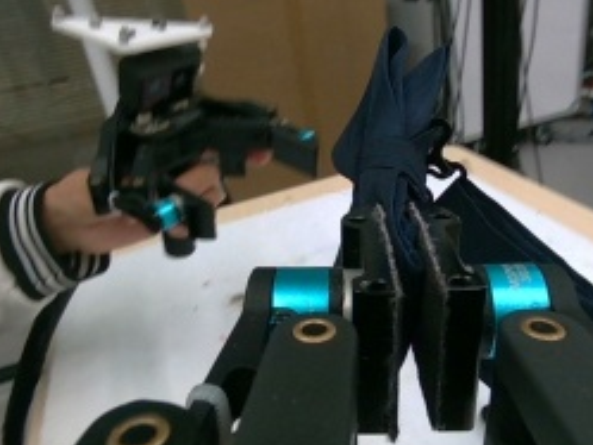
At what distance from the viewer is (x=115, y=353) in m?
0.47

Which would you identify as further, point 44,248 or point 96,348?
point 96,348

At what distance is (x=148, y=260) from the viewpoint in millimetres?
614

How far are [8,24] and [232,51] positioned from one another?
83.6 cm

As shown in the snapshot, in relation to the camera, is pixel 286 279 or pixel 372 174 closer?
pixel 286 279

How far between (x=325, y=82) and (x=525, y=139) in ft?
3.59

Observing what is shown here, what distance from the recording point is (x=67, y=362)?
0.47 meters

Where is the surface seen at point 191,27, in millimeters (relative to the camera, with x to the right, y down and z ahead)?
(-64, -121, 328)

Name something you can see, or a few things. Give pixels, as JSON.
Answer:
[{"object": "dark navy fabric bow tie", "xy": [398, 122]}]

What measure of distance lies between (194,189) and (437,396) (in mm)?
277

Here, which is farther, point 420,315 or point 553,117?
point 553,117

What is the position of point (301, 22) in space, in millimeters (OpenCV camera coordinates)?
(23, -740, 1927)

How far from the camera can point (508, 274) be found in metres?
0.08

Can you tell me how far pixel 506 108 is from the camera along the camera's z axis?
138.9 cm

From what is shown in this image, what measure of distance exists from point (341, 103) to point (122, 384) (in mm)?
1805

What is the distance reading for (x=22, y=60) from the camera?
2057 mm

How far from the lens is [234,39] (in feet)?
6.19

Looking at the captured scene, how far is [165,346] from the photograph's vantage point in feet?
1.53
